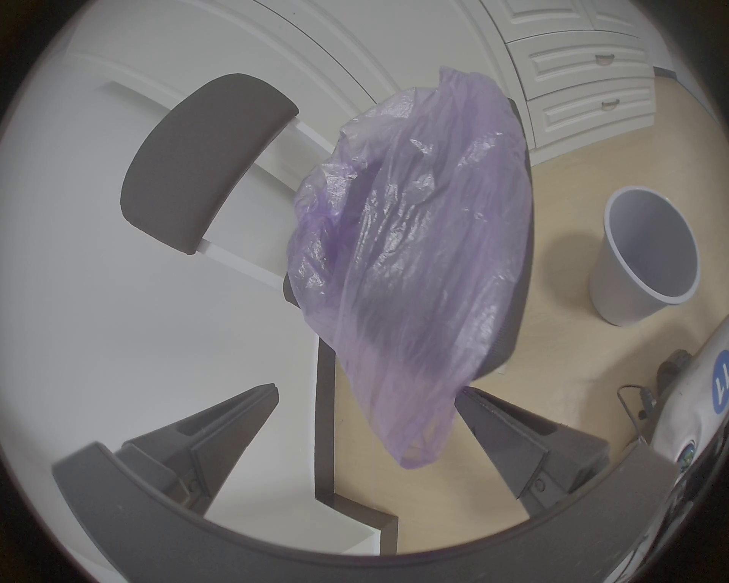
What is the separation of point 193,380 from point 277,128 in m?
0.650

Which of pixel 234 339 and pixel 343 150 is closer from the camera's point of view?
pixel 343 150

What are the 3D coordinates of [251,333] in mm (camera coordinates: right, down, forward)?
(-369, 132, 585)

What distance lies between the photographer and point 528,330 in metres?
0.402

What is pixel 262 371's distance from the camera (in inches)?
22.43

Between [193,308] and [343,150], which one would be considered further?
[193,308]

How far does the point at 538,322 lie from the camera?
1.283 feet

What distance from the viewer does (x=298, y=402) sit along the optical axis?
619mm

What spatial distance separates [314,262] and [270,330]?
21.80 inches

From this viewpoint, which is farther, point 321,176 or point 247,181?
point 247,181

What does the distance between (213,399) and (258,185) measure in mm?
857

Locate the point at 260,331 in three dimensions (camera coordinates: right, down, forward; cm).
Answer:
(-34.9, 13.1, 61.1)

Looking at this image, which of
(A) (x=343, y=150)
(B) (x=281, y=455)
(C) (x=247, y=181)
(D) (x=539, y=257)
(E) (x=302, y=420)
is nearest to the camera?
(A) (x=343, y=150)

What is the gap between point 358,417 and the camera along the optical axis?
24.78 inches

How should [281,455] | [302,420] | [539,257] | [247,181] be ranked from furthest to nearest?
[247,181]
[302,420]
[281,455]
[539,257]

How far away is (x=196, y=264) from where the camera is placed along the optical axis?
1.637ft

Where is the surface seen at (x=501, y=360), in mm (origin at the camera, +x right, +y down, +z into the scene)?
(88, 44, 107)

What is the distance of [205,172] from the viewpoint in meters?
0.242

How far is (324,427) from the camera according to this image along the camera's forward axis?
64.7cm

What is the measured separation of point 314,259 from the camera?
193mm

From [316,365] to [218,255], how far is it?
1.849 ft

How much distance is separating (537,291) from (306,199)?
1.887ft
